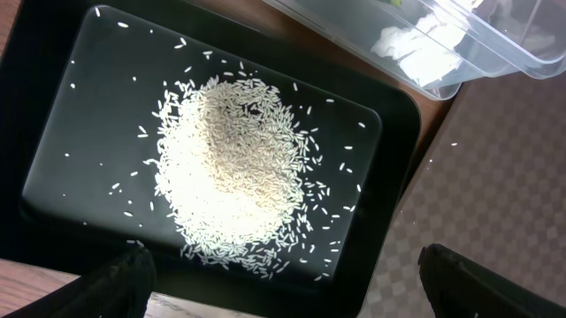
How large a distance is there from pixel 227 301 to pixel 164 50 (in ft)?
0.631

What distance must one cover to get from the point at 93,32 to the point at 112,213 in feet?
0.441

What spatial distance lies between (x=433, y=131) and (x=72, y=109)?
0.296 meters

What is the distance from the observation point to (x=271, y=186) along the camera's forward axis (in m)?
0.236

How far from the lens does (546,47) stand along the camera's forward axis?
0.170m

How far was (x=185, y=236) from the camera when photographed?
22.5 cm

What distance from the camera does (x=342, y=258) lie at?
24.9cm

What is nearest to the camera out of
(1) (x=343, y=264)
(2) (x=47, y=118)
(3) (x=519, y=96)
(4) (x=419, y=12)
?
(4) (x=419, y=12)

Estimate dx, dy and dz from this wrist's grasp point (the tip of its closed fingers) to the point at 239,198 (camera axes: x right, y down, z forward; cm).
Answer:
(-3.6, -0.3, 13.6)

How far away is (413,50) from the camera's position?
204 millimetres

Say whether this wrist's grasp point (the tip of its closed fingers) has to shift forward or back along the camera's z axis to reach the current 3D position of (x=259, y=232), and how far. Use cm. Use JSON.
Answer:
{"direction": "forward", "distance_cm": 14.0}

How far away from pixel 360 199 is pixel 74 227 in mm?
226

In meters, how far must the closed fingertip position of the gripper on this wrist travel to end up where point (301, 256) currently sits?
0.157

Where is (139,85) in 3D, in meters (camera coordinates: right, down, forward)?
(-0.110, -0.056, 0.215)

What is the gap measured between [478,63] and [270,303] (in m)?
0.223

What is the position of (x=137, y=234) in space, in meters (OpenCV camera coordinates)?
(-0.113, 0.057, 0.219)

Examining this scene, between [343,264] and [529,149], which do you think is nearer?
[343,264]

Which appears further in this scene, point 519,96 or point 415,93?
point 519,96

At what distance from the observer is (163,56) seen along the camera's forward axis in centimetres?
21.7

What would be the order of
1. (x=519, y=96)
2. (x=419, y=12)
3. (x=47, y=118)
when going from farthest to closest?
(x=519, y=96), (x=47, y=118), (x=419, y=12)

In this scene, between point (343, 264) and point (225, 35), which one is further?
point (343, 264)

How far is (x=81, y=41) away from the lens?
206mm

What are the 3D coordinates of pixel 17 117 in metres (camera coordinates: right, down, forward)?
(-0.173, -0.028, 0.183)

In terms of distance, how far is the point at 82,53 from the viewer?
0.679 ft

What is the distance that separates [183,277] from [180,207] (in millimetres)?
53

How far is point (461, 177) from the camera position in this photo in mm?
271

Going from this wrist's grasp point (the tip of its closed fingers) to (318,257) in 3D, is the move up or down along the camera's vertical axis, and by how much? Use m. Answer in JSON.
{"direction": "down", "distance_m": 0.050}
